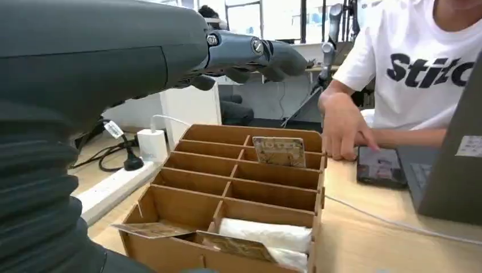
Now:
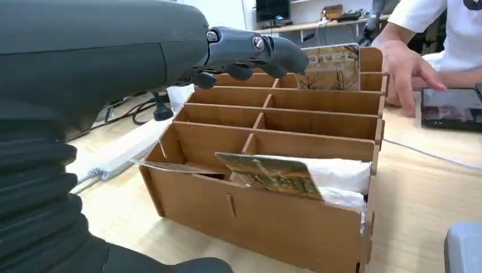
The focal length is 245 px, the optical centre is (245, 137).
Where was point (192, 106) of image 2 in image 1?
[169, 170]
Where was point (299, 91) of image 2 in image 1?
[260, 165]
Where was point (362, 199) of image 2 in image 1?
[306, 259]
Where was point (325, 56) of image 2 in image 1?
[278, 143]
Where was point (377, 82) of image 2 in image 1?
[317, 160]
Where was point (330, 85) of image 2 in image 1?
[283, 162]
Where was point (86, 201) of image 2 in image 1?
hidden
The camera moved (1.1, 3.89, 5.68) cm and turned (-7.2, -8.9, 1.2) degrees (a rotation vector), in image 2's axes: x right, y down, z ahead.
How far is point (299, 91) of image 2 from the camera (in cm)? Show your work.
Match in image 1: (260, 165)
Lens distortion: small
With the camera's turn undone = (260, 165) rotated by (7.2, 8.9, -1.2) degrees = (299, 134)
Parallax in y = 134 − 91 = 43 px
Pixels from centre = 134 − 137 = -3 px
Depth = (focal length × move down − pixels from centre × move ahead) / parallax = (245 × 3.89 − (-3) × 5.68) / 43 = (953.05 − (-17.04)) / 43 = 970.09 / 43 = 22.6 cm
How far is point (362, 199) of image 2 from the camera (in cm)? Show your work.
Match in image 1: (306, 259)
Lens distortion: small
With the camera's turn undone = (306, 259) rotated by (7.2, 8.9, -1.2) degrees = (346, 226)
Parallax in y = 226 − 199 = 27 px
Pixels from centre = 226 − 137 = 89 px
Depth = (focal length × move down − pixels from centre × move ahead) / parallax = (245 × 3.89 − 89 × 5.68) / 27 = (953.05 − 505.52) / 27 = 447.53 / 27 = 16.6 cm
